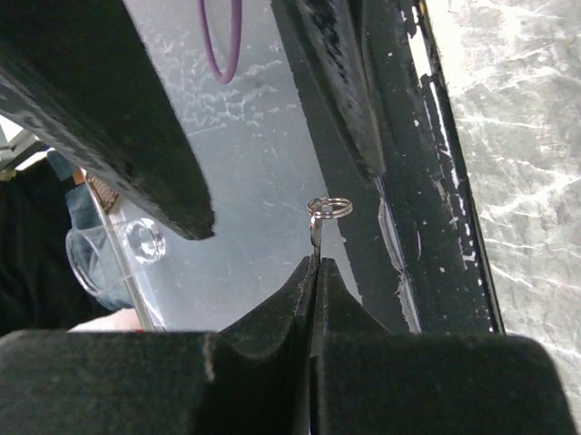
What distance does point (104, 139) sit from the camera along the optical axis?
0.076 meters

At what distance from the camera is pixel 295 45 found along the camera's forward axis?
1.091ft

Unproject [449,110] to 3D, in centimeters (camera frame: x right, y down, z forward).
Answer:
(11.4, -7.7, 27.0)

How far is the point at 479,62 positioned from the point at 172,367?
279mm

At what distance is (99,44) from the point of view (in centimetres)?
8.3

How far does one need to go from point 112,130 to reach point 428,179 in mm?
257

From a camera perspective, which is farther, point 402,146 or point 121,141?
point 402,146

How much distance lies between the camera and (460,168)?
277 mm

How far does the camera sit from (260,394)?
0.169 feet

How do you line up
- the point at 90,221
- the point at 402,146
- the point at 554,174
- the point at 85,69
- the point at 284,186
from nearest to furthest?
1. the point at 85,69
2. the point at 554,174
3. the point at 402,146
4. the point at 284,186
5. the point at 90,221

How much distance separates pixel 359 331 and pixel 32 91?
71 millimetres

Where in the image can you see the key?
(315, 237)

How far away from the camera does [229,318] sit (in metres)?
0.521

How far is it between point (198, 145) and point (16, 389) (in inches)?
17.37

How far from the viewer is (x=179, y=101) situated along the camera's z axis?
0.454 meters

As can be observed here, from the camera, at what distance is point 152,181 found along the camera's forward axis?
8.4 centimetres

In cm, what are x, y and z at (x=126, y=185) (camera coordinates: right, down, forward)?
(-3.3, -0.7, 8.3)

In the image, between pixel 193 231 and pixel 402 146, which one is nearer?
pixel 193 231
